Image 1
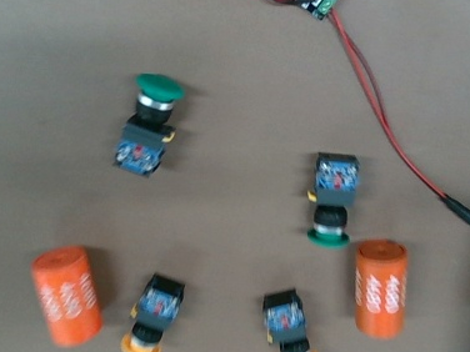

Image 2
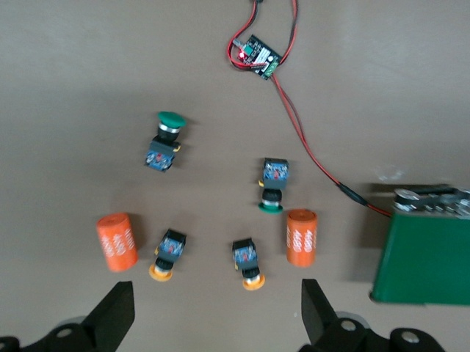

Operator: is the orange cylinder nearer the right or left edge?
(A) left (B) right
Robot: (A) left
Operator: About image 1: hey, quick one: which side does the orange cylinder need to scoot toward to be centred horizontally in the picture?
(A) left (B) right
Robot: (B) right
